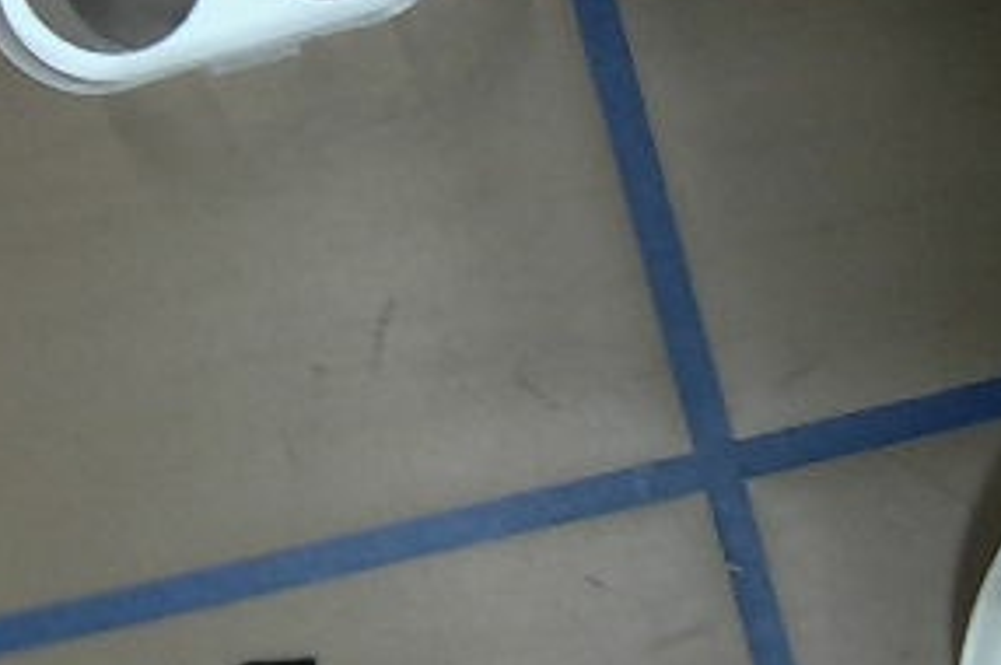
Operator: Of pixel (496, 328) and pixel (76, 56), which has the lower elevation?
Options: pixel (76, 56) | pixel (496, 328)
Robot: pixel (496, 328)
